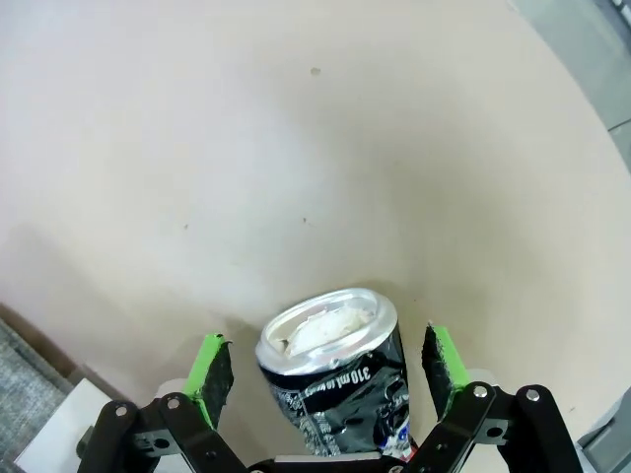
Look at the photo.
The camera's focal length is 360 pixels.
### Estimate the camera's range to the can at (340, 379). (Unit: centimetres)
11.8 cm.

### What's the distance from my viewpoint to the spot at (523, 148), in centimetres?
14.7 cm.

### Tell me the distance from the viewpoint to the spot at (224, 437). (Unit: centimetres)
18.9 cm.

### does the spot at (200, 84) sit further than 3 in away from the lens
Yes.

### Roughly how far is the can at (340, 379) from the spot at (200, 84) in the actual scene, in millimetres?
134 mm.

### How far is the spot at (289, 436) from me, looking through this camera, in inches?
7.4 in.

